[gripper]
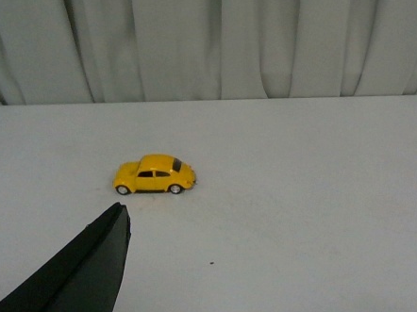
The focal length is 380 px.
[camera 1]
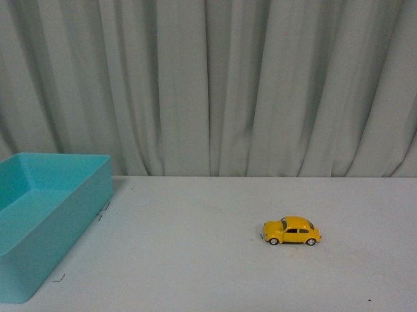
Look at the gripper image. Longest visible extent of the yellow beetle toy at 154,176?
It comes to about 102 mm.
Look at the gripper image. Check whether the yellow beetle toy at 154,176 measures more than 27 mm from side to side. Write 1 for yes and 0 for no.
1
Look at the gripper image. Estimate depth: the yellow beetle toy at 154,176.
Roughly 461 mm from the viewpoint.
